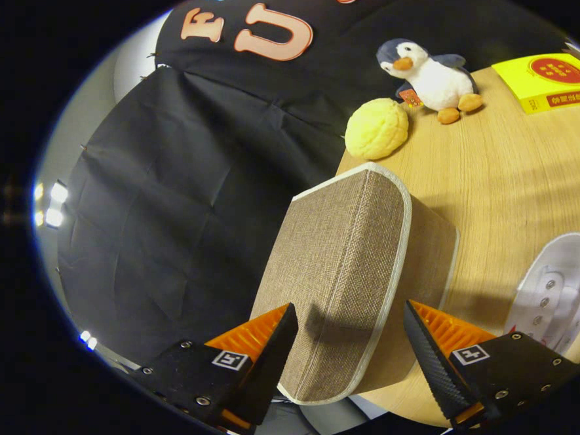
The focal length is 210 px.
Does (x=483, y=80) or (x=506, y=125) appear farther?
(x=483, y=80)

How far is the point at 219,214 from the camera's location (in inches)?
31.45

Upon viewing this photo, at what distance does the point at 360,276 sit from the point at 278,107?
946 mm

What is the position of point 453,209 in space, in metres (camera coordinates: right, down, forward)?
(0.229, -0.014, 0.241)

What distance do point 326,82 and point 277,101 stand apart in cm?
25.1

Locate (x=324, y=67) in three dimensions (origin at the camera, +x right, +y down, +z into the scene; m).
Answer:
(0.074, -0.620, 0.591)

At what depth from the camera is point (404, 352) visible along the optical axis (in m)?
0.169

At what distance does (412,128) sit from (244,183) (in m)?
0.635

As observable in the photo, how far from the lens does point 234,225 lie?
814 millimetres

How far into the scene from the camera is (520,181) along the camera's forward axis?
144 mm

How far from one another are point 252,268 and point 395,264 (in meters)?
0.724

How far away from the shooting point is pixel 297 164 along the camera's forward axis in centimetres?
91.1

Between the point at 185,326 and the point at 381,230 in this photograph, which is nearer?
the point at 381,230

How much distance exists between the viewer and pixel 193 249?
2.497 feet

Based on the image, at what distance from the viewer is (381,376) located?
154 mm

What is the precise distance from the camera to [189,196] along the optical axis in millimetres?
767

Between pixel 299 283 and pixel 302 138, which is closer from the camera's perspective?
pixel 299 283

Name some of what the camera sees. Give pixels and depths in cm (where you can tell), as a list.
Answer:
- counter (530, 171)
- storage box (340, 282): 15.6 cm
